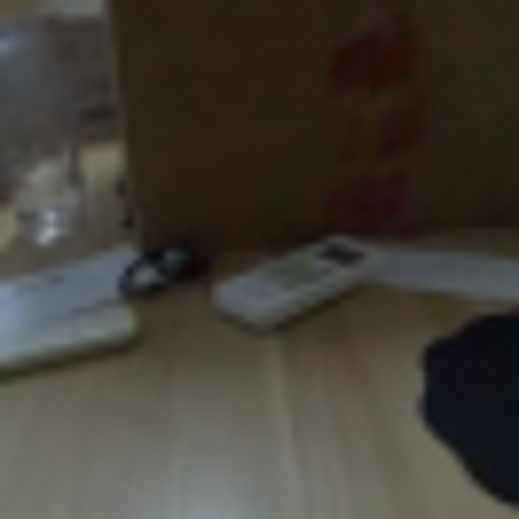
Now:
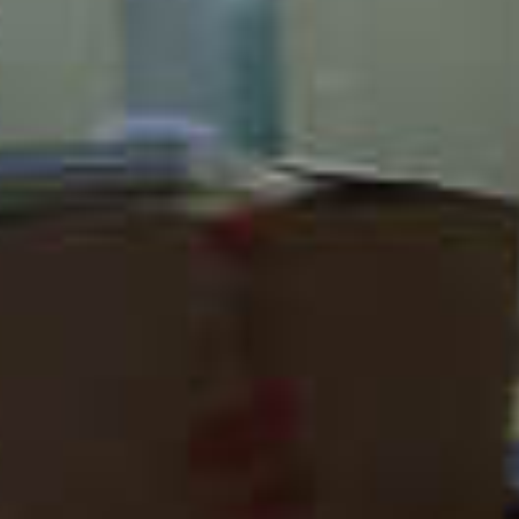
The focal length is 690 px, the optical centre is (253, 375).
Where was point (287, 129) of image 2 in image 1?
out of view
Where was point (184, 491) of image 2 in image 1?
[322, 113]
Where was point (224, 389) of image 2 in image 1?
[358, 22]
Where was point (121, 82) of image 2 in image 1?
out of view
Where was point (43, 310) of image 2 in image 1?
out of view
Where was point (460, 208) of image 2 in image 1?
out of view
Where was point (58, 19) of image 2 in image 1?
out of view
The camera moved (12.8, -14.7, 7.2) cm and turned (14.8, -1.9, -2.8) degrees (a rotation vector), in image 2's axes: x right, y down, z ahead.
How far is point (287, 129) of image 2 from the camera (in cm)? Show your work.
Match in image 1: out of view, so can't triangulate
Estimated depth: about 351.1 cm
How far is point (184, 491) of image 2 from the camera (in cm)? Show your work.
Match in image 1: (322, 113)
Lens distortion: too large to triangulate
Estimated depth: about 48.0 cm
